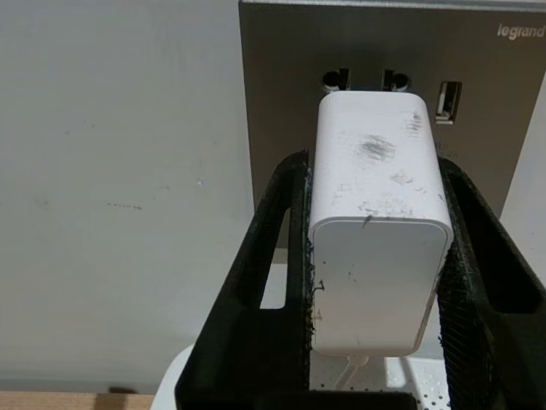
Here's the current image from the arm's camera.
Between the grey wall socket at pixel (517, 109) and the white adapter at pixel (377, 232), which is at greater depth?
grey wall socket
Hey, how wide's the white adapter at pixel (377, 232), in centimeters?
2.9
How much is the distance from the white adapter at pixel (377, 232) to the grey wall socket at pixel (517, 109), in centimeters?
6.9
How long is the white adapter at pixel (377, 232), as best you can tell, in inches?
2.7
